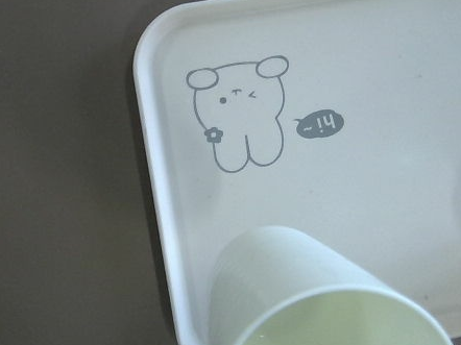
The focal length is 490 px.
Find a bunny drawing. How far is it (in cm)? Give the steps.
Pixel: (238, 115)
Endpoints: (235, 63), (252, 164)
Size in the image = √((252 - 235)² + (164 - 63)²) = 102 px
Physical size ≈ 6.0 cm
Distance from the camera = focal length · physical size / size in the image = 490 · 6.0 / 102 = 28.8 cm
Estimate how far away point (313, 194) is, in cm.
29.1
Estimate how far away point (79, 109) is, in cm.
27.7
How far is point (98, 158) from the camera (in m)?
0.281
